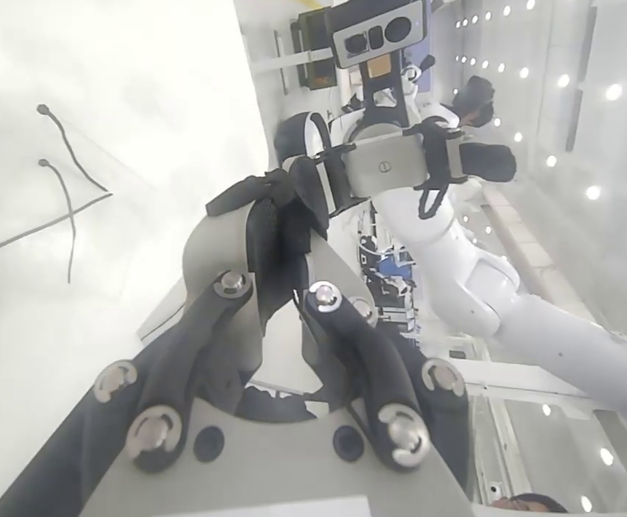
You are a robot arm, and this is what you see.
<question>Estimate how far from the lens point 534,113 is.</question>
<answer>558.5 cm</answer>
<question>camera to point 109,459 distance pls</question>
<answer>6.5 cm</answer>
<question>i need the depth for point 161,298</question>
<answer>32.0 cm</answer>
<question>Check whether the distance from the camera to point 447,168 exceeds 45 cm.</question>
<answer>No</answer>
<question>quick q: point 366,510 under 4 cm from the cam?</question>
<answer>No</answer>
